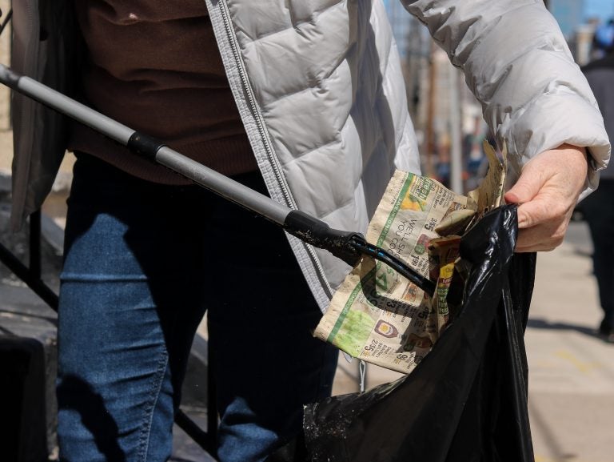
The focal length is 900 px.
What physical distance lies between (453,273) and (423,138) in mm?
38644

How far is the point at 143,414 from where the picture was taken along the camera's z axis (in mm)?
1912

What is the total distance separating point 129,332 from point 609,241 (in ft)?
16.6

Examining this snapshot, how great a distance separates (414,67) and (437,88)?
25693 millimetres

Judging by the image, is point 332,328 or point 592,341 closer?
point 332,328

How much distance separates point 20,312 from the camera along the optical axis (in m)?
3.14

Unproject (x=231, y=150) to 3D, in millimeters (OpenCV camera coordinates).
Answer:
(-150, -160, 1790)

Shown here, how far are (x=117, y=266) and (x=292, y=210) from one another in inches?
19.5

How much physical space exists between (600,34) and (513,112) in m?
5.89

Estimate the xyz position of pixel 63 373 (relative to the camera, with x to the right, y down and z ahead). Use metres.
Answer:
(-0.50, 0.29, 1.86)

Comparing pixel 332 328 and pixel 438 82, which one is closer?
pixel 332 328

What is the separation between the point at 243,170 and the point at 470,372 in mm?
677

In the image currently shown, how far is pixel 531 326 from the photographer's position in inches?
273

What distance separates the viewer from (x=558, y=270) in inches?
439

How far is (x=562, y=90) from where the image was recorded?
1413 millimetres

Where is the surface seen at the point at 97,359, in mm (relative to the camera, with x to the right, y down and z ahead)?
(-425, 261, 1827)

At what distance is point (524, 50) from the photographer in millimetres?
1466

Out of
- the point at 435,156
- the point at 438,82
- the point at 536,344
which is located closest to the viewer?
the point at 536,344

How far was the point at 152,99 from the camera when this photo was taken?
1.78 m

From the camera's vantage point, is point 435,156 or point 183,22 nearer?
point 183,22

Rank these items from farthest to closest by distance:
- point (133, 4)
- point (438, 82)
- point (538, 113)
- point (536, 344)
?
point (438, 82) > point (536, 344) > point (133, 4) > point (538, 113)

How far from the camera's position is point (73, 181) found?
1.95 metres

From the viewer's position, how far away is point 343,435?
1.48m
